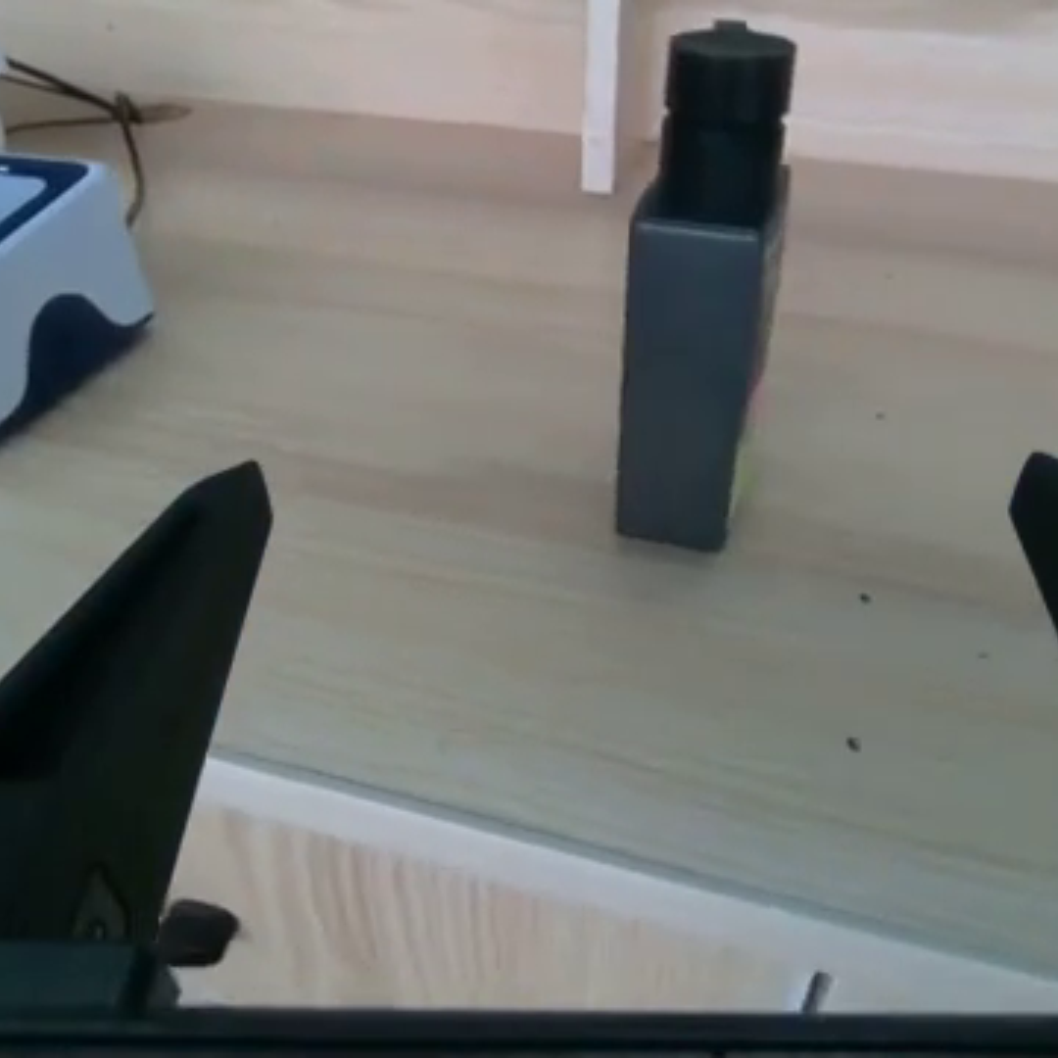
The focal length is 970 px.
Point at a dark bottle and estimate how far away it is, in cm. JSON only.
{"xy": [709, 216], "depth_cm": 23.4}
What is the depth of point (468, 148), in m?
0.59
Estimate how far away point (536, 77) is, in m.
0.61
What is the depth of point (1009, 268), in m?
0.45
